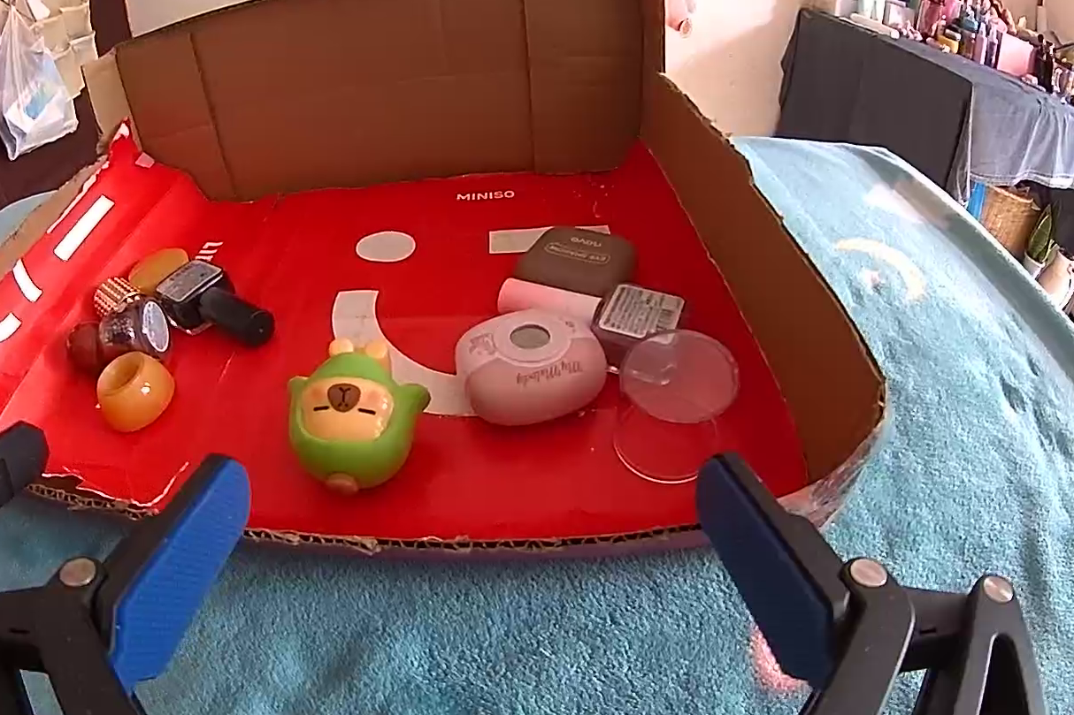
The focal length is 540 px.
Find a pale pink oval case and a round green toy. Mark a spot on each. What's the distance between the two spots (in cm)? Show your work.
Pale pink oval case: at (532, 366), depth ≈ 17.5 cm
Round green toy: at (355, 414), depth ≈ 15.5 cm
Offset in the image plane ≈ 5.5 cm
Depth offset = 17.5 - 15.5 = 2.0 cm
Straight-line distance = sqrt(offset in the image plane^2 + depth offset^2) = sqrt(5.5^2 + 2.0^2) = 5.9 cm
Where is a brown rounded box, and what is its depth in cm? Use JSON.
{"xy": [576, 260], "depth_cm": 23.2}
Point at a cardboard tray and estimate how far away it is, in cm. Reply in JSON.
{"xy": [753, 220], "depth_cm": 16.5}
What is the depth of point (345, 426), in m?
0.153
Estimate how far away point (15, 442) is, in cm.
11.4
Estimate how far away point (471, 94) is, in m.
0.308
